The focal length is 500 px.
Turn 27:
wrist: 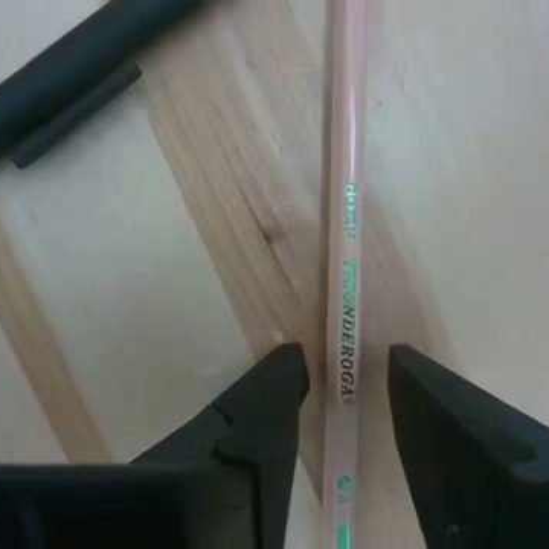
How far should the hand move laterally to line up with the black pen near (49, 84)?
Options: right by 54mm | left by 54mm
left by 54mm
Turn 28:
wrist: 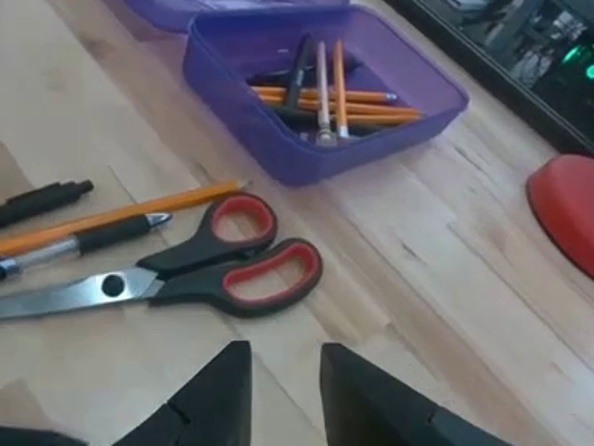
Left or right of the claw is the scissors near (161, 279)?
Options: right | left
left
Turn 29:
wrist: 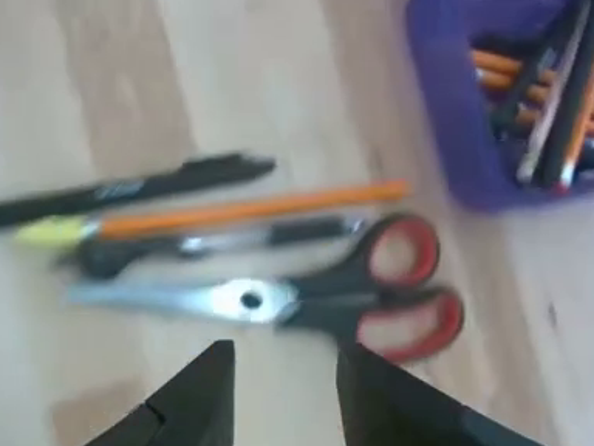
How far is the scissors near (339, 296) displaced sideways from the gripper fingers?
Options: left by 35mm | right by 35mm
right by 35mm
